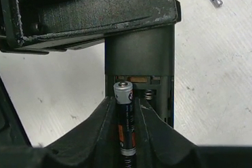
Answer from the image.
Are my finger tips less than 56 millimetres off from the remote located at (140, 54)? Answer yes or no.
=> Yes
